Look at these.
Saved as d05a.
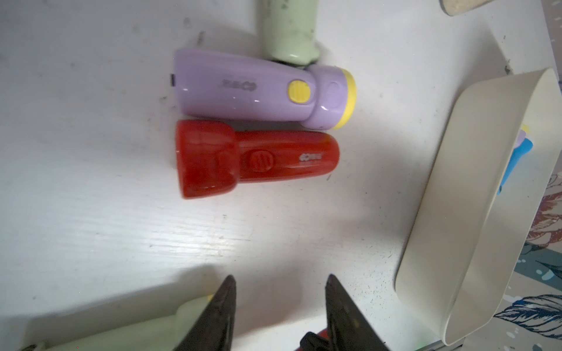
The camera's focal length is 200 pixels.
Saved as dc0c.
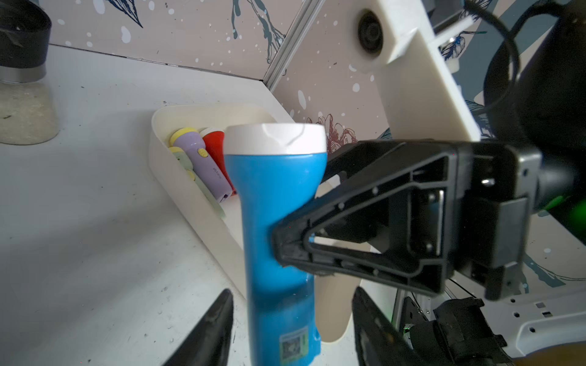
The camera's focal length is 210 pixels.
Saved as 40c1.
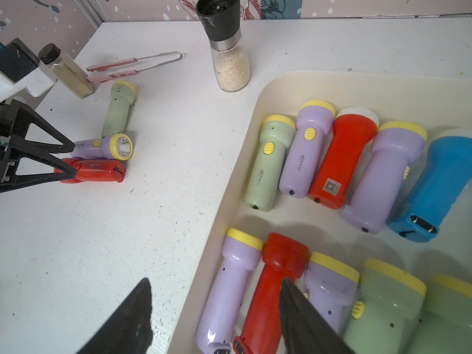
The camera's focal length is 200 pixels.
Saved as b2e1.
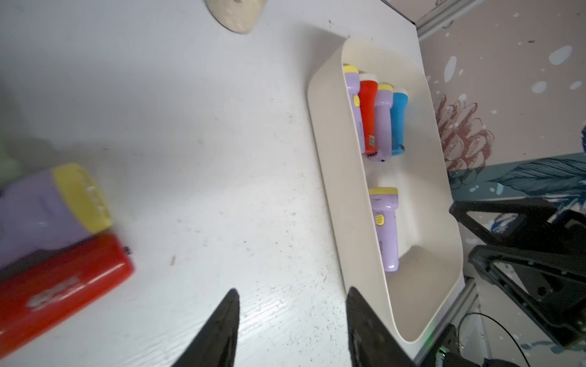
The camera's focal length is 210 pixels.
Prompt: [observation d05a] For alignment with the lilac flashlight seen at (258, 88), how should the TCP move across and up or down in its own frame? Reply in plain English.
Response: Move 13 millimetres to the left and 76 millimetres up to align with the lilac flashlight seen at (258, 88).

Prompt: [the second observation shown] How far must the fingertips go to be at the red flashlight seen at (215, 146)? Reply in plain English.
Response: 305 millimetres, roughly.

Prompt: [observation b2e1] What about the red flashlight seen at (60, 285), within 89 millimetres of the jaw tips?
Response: No.

